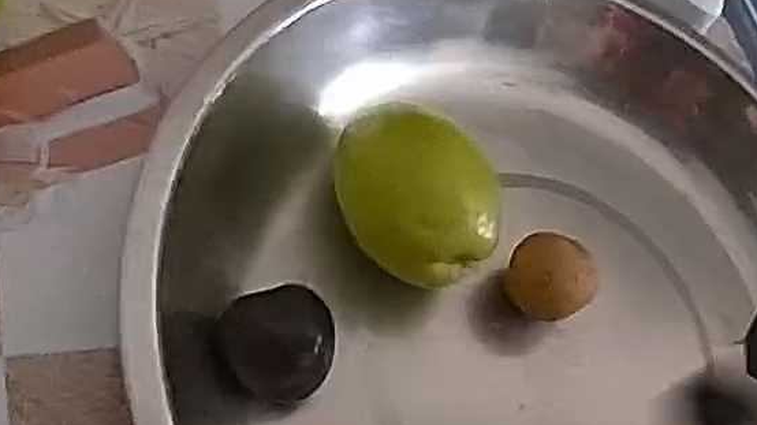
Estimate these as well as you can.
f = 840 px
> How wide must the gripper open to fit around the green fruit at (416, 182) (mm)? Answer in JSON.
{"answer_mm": 37}
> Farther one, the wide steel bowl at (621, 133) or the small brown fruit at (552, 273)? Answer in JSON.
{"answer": "wide steel bowl"}
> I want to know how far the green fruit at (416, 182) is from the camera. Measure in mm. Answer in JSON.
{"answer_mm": 194}
